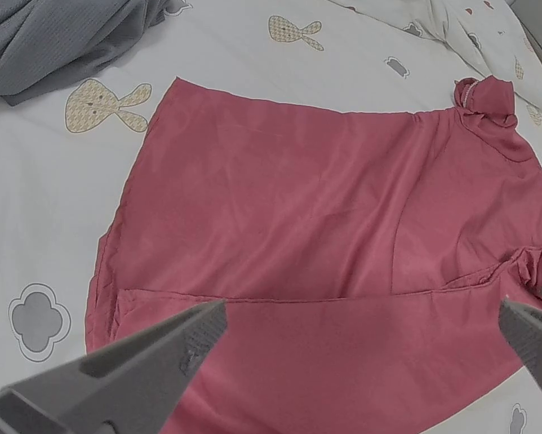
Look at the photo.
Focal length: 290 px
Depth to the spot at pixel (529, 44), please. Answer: Estimated at 0.498m.
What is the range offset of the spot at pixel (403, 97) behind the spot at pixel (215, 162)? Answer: Looks like 0.106m.
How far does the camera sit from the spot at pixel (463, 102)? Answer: Depth: 0.356m.
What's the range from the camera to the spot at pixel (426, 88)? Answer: 0.381m from the camera.
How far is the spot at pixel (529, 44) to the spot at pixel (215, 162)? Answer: My estimate is 0.882m.
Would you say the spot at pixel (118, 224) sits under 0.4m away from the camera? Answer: Yes
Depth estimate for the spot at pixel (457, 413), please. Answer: Its depth is about 0.215m.
